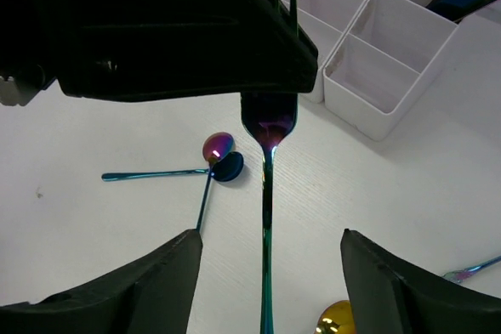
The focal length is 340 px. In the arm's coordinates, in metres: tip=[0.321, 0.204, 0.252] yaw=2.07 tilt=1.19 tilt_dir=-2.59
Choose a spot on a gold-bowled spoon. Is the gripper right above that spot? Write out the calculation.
Gold-bowled spoon: at (335, 321)
Going straight down, the gripper lands at: (303, 277)
Error right in the image ≈ 0.033 m
Error up in the image ≈ -0.046 m
Image right, in the arm's axes = (cos(yaw), sin(yaw)) = (cos(2.07), sin(2.07)) = (-0.479, 0.878)
Image up, in the arm's axes = (-sin(yaw), cos(yaw)) = (-0.878, -0.479)
Move = error right × image right + error up × image up = 0.033 × (-0.479, 0.878) + (-0.046) × (-0.878, -0.479) = (0.025, 0.051) m
Goal = tip + move = (0.321, 0.204) + (0.025, 0.051) = (0.346, 0.255) m
Length of the move = √(0.025² + 0.051²) = 0.057 m
Lined up (within 0.02 m)? 0.057 ≥ 0.02, so no
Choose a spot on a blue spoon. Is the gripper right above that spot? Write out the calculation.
Blue spoon: at (227, 167)
Going straight down, the gripper lands at: (303, 277)
Error right in the image ≈ -0.088 m
Error up in the image ≈ 0.133 m
Image right, in the arm's axes = (cos(yaw), sin(yaw)) = (cos(2.07), sin(2.07)) = (-0.479, 0.878)
Image up, in the arm's axes = (-sin(yaw), cos(yaw)) = (-0.878, -0.479)
Move = error right × image right + error up × image up = -0.088 × (-0.479, 0.878) + 0.133 × (-0.878, -0.479) = (-0.075, -0.141) m
Goal = tip + move = (0.321, 0.204) + (-0.075, -0.141) = (0.246, 0.063) m
Length of the move = √((-0.075)² + (-0.141)²) = 0.160 m
Lined up (within 0.02 m)? 0.160 ≥ 0.02, so no
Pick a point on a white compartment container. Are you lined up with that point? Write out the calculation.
White compartment container: at (401, 64)
Going straight down, the gripper lands at: (303, 277)
Error right in the image ≈ 0.114 m
Error up in the image ≈ 0.205 m
Image right, in the arm's axes = (cos(yaw), sin(yaw)) = (cos(2.07), sin(2.07)) = (-0.479, 0.878)
Image up, in the arm's axes = (-sin(yaw), cos(yaw)) = (-0.878, -0.479)
Move = error right × image right + error up × image up = 0.114 × (-0.479, 0.878) + 0.205 × (-0.878, -0.479) = (-0.235, 0.002) m
Goal = tip + move = (0.321, 0.204) + (-0.235, 0.002) = (0.086, 0.206) m
Length of the move = √((-0.235)² + 0.002²) = 0.235 m
Lined up (within 0.02 m)? 0.235 ≥ 0.02, so no
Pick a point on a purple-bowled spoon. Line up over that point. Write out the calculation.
Purple-bowled spoon: at (218, 145)
Going straight down, the gripper lands at: (303, 277)
Error right in the image ≈ -0.102 m
Error up in the image ≈ 0.165 m
Image right, in the arm's axes = (cos(yaw), sin(yaw)) = (cos(2.07), sin(2.07)) = (-0.479, 0.878)
Image up, in the arm's axes = (-sin(yaw), cos(yaw)) = (-0.878, -0.479)
Move = error right × image right + error up × image up = -0.102 × (-0.479, 0.878) + 0.165 × (-0.878, -0.479) = (-0.096, -0.169) m
Goal = tip + move = (0.321, 0.204) + (-0.096, -0.169) = (0.225, 0.035) m
Length of the move = √((-0.096)² + (-0.169)²) = 0.194 m
Lined up to begin with (within 0.02 m)? 0.194 ≥ 0.02, so no
